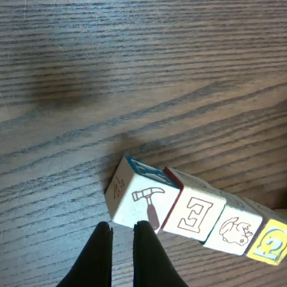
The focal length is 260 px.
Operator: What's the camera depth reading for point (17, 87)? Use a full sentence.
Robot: Along the camera's viewing axis, point (17, 87) is 13 centimeters out.
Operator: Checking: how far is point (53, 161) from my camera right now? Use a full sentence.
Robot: Measured from the camera, point (53, 161) is 15 centimeters away.
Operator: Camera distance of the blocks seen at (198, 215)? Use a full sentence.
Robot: The camera is separated from the blocks seen at (198, 215) by 15 centimeters.
